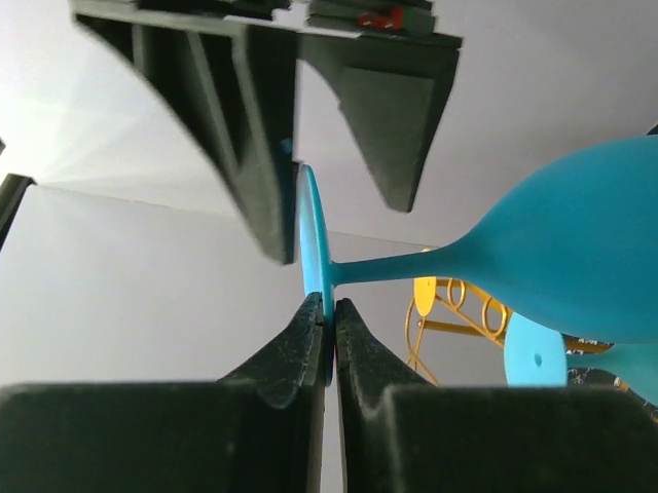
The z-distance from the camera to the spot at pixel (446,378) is 783 mm.
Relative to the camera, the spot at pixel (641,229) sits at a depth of 129 mm.
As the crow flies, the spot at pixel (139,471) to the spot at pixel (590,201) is 144 mm.
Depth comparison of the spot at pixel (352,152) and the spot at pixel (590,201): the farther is the spot at pixel (352,152).
